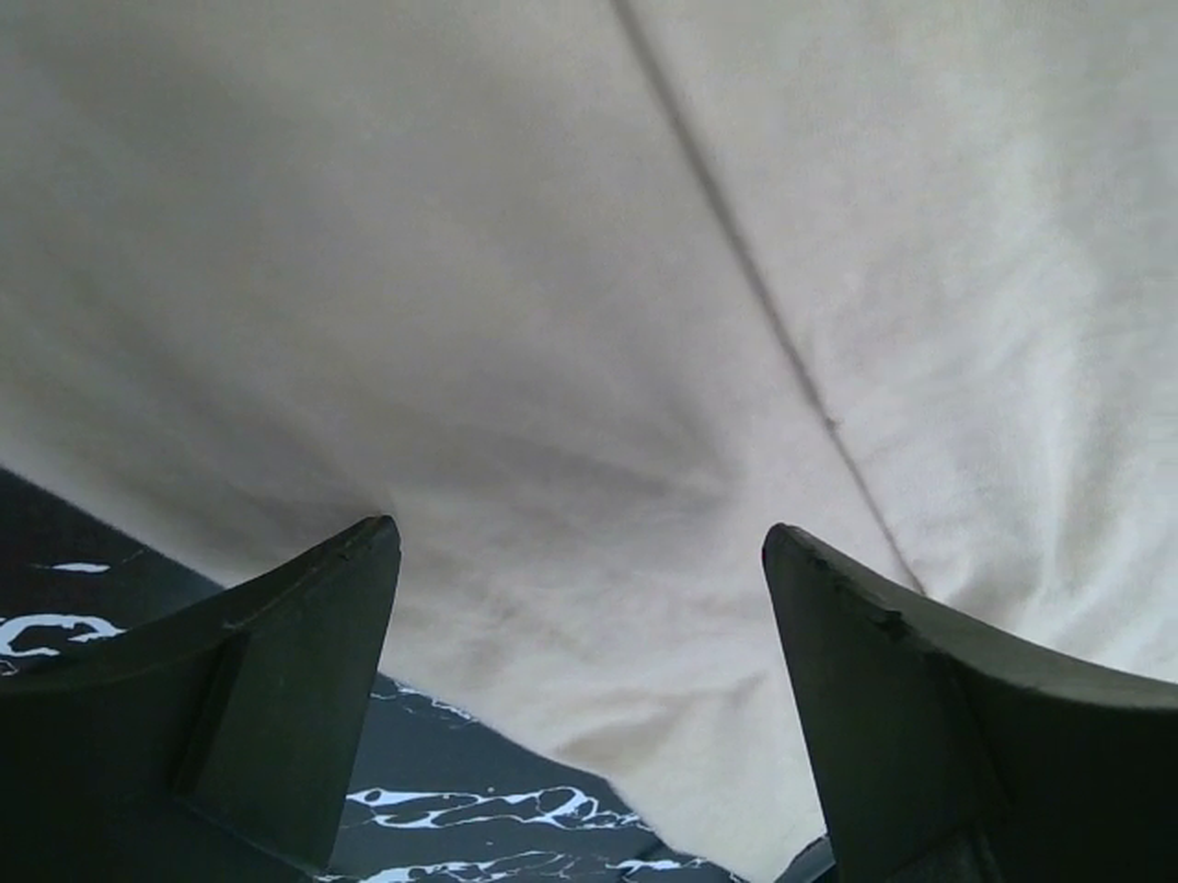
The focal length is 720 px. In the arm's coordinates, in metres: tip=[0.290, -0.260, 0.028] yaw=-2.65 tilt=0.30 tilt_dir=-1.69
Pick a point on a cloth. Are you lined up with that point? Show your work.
Cloth: at (354, 258)
Spot straight below the gripper: (571, 496)
Error right in the picture ≈ -0.037 m
Error up in the picture ≈ 0.057 m
Picture right, in the arm's axes = (cos(yaw), sin(yaw)) = (cos(-2.65), sin(-2.65)) = (-0.882, -0.472)
Picture up, in the arm's axes = (-sin(yaw), cos(yaw)) = (0.472, -0.882)
Move = error right × picture right + error up × picture up = -0.037 × (-0.882, -0.472) + 0.057 × (0.472, -0.882) = (0.060, -0.033) m
Target = tip + move = (0.290, -0.260) + (0.060, -0.033) = (0.350, -0.293) m
Distance to move = √(0.060² + (-0.033)²) = 0.068 m
Lined up (within 0.02 m)? 0.068 ≥ 0.02, so no
